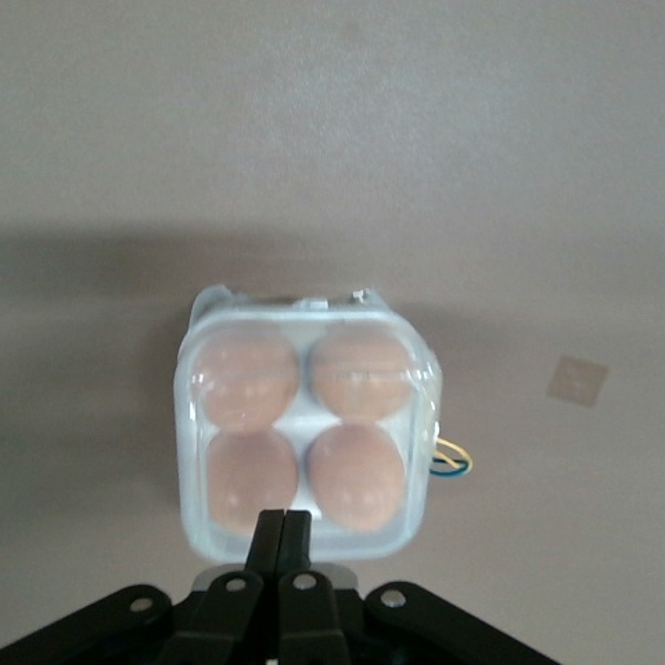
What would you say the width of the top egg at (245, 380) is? ~0.040 m.
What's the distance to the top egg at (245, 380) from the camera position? ~0.199 m.
